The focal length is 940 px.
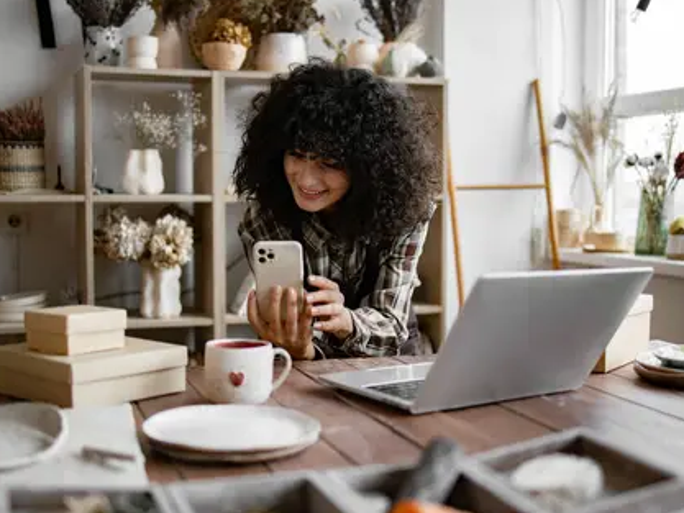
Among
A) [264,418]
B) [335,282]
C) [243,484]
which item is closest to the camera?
[243,484]

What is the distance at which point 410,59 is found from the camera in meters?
3.47

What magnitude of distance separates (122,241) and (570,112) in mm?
1917

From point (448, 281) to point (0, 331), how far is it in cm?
172

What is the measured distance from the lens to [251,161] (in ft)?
7.99

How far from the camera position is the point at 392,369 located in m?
1.59

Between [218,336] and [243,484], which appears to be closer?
[243,484]

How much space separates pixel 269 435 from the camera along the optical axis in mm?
1160

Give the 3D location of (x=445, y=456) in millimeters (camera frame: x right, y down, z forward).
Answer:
(92, 179, 839)

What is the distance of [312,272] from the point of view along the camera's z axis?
235 centimetres

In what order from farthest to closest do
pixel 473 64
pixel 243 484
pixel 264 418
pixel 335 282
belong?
1. pixel 473 64
2. pixel 335 282
3. pixel 264 418
4. pixel 243 484

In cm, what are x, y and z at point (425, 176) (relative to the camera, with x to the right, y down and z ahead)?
(22, -21, 241)

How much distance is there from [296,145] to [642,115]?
202 cm

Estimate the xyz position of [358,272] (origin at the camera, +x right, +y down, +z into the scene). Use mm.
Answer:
(41, 41, 2355)

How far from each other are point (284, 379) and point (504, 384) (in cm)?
36

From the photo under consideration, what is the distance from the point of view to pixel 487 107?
384cm

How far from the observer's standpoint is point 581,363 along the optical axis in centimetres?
144

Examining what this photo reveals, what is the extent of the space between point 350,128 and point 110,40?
4.28 feet

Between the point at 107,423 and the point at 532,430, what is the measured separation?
0.55 metres

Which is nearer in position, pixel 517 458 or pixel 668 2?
pixel 517 458

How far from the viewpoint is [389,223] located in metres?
2.27

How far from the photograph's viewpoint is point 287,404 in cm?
139
